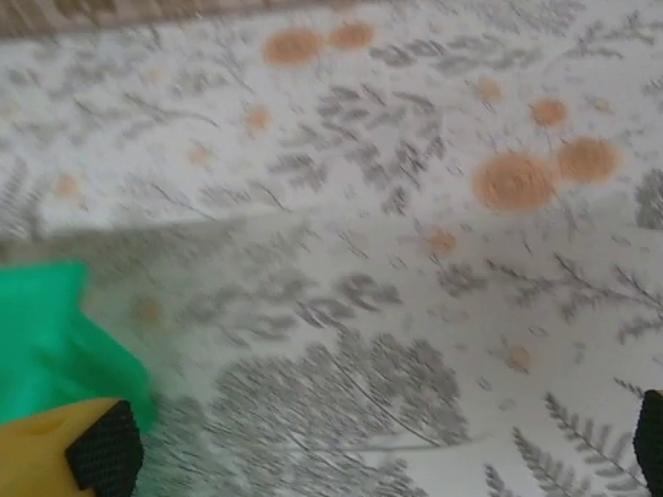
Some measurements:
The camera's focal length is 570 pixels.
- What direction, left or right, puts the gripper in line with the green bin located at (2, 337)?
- left
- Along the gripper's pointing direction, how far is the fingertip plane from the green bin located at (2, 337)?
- approx. 112 mm
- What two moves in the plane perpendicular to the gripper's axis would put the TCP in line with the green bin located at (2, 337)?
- left: 152 mm / down: 70 mm
